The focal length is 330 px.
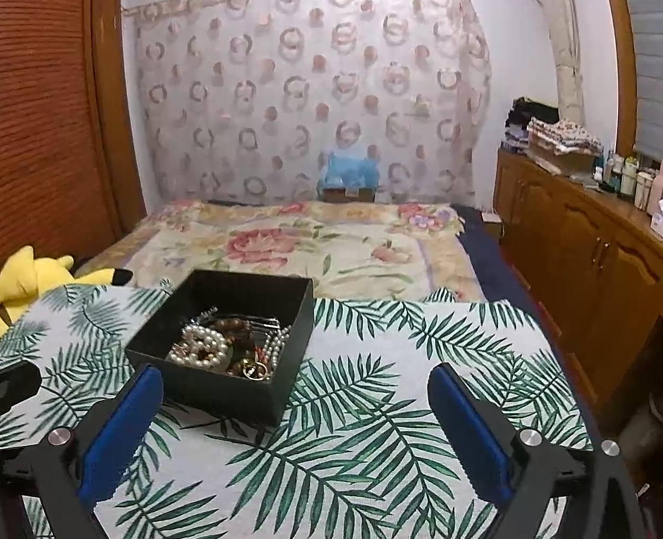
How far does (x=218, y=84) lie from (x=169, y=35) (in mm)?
544

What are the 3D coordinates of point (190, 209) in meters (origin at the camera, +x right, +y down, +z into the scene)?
(-0.644, -0.283, 1.405)

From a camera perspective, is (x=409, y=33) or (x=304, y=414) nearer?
(x=304, y=414)

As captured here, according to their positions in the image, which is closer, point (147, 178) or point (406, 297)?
point (406, 297)

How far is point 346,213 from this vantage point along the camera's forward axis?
1.36 m

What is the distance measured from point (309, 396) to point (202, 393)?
0.09 metres

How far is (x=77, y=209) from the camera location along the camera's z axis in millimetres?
973

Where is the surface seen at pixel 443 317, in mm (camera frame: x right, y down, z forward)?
(123, 51, 341)

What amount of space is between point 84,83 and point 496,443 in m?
1.52

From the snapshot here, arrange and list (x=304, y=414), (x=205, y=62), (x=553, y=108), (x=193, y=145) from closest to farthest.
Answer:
(x=304, y=414) → (x=553, y=108) → (x=205, y=62) → (x=193, y=145)

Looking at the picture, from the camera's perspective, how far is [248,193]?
2143mm

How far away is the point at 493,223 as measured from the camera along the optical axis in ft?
6.33

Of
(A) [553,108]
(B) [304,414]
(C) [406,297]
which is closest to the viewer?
(B) [304,414]

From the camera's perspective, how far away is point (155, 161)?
204.0 centimetres

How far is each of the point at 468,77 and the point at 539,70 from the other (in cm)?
54.5

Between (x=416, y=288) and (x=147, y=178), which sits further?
(x=147, y=178)

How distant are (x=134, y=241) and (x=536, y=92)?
2406 millimetres

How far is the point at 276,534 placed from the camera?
153 mm

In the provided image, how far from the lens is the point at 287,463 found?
201mm

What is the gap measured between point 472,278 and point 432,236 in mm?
297

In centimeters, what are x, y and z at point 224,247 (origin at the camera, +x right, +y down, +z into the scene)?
(-38.6, -8.1, 114.7)

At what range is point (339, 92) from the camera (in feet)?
5.94

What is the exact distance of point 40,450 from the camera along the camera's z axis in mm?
47
